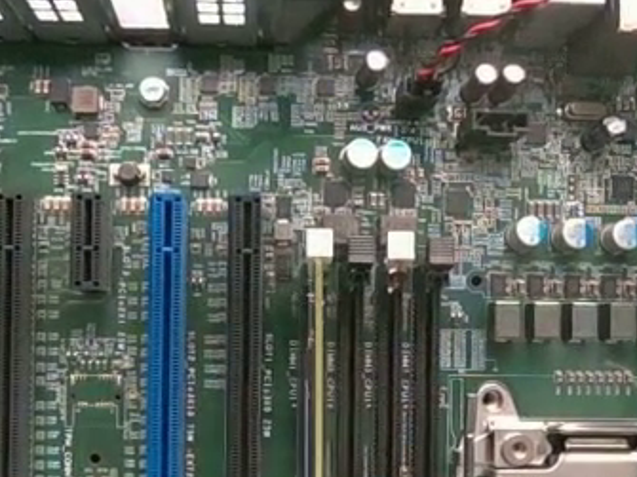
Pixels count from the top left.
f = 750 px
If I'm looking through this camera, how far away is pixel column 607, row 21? ~19.3 cm
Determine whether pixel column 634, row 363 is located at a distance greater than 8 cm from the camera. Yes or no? Yes
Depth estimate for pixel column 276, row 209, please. ~20.4 cm
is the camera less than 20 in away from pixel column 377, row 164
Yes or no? Yes
